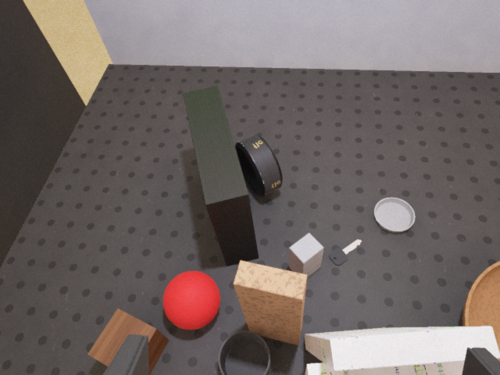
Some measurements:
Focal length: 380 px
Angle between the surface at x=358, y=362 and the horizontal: 14°
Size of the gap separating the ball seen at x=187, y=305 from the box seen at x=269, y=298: 3.9 centimeters
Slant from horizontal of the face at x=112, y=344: 0°
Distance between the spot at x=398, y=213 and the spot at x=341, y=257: 10.7 centimeters
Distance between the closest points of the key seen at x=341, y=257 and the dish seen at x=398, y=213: 3.4 centimeters
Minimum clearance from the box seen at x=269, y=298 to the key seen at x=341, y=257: 9.1 centimeters
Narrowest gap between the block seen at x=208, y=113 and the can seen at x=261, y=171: 0.4 centimeters
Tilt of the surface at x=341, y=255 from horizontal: 1°
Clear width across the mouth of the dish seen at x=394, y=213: 5.0 centimeters
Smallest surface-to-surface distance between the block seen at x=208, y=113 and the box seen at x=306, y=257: 4.2 centimeters
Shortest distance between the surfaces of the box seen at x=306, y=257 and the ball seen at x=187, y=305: 9.5 centimeters
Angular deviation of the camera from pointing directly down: 35°
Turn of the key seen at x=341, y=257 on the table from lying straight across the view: 33°
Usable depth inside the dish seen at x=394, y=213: 0.7 centimeters
